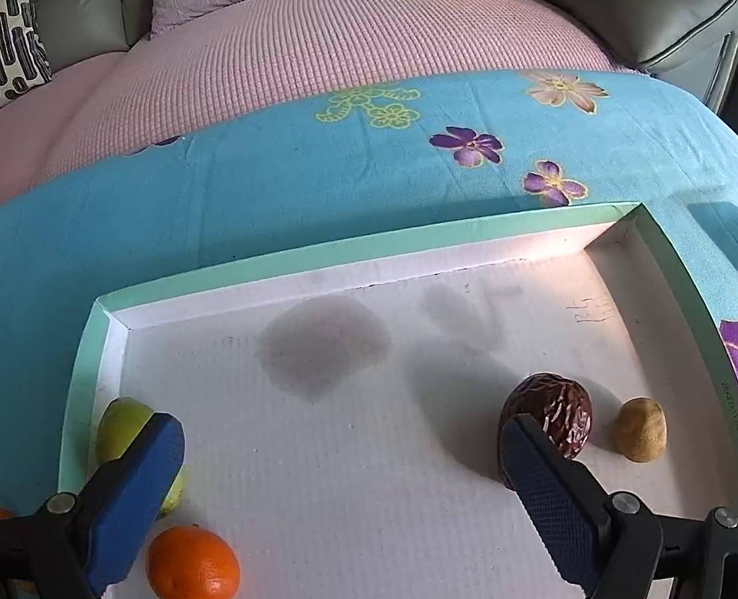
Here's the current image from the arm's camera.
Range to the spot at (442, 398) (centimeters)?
Looks like 16.4 cm.
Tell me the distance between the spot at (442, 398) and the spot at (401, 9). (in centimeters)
Somewhere around 44.7 cm.
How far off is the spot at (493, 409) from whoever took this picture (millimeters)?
It's about 159 mm away.
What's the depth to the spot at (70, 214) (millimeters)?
About 265 mm from the camera.
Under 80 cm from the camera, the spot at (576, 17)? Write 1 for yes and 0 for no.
1
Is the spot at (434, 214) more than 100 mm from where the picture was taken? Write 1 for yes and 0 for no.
1
